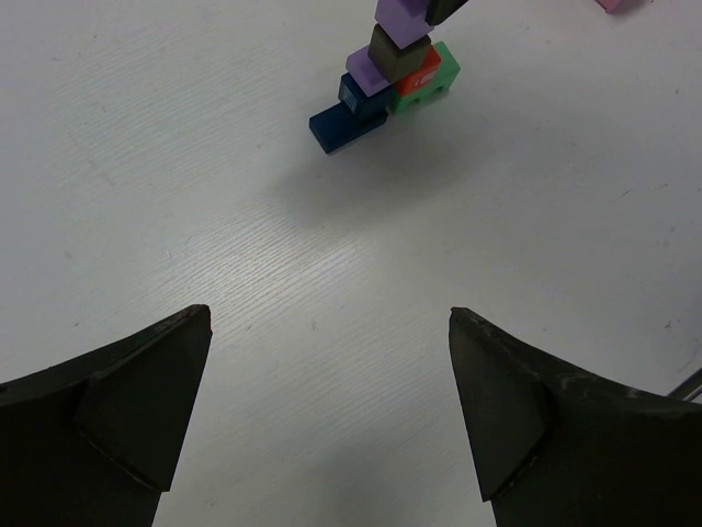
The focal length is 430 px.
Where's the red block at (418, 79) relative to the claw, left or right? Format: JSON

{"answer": "right"}

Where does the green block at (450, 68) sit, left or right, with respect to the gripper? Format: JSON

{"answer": "right"}

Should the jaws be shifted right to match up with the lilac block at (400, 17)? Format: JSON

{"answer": true}

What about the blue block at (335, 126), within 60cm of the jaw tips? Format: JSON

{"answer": true}

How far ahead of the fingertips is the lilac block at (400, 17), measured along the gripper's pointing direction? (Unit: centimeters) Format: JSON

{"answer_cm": 20}

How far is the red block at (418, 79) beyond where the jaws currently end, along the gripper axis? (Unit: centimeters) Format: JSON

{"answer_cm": 23}

